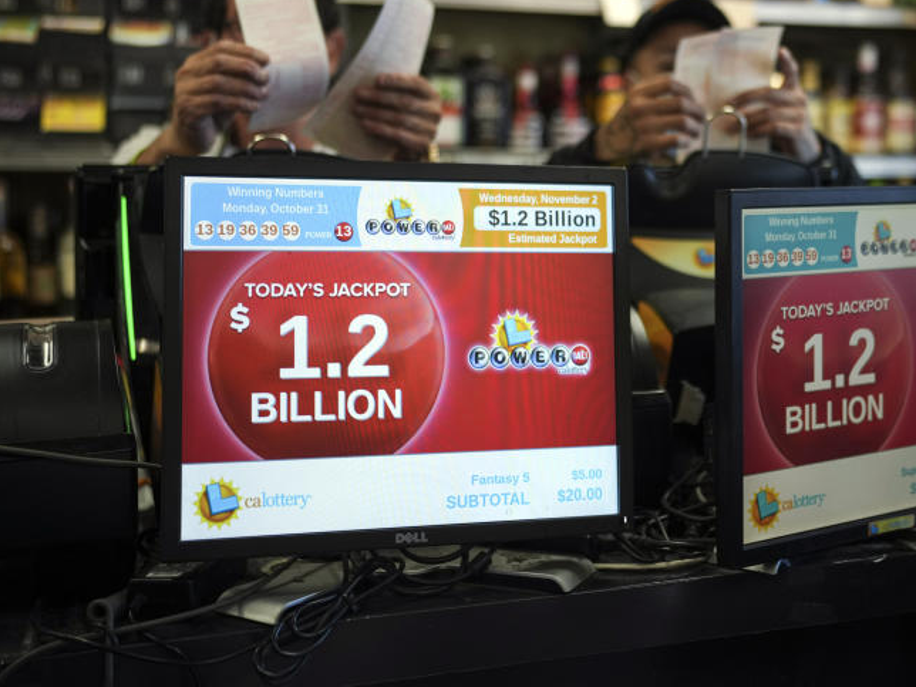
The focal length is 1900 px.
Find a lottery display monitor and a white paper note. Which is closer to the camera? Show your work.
Lottery display monitor: pixel (391, 353), depth ≈ 184.8 cm
White paper note: pixel (369, 64), depth ≈ 233.8 cm
Comparison: 184.8 < 233.8
Closer to the camera: lottery display monitor
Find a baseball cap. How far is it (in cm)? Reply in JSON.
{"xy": [673, 16], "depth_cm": 297.4}
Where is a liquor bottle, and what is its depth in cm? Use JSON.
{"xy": [447, 91], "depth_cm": 372.8}
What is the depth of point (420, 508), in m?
1.83
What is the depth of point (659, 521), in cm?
199.4
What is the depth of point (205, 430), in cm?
179.3
